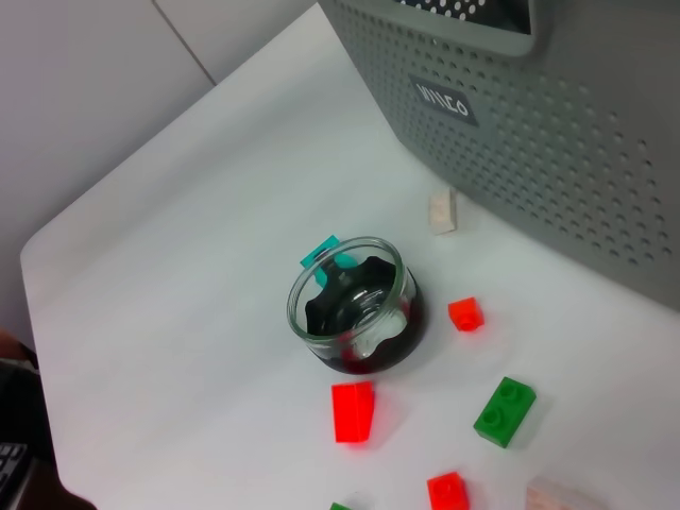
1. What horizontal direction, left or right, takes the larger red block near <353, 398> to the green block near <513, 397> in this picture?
right
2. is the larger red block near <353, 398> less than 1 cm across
no
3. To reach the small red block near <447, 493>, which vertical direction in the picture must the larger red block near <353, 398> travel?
down
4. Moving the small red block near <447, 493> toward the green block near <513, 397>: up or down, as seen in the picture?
up
